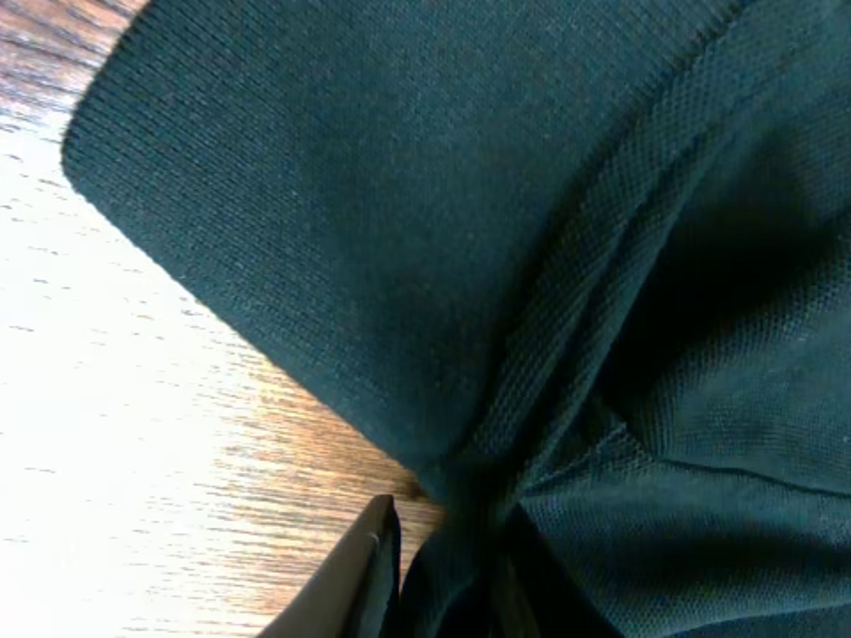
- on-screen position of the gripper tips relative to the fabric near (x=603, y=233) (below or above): below
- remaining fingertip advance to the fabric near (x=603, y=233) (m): 0.018
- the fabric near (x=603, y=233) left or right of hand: right
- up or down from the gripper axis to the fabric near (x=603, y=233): up
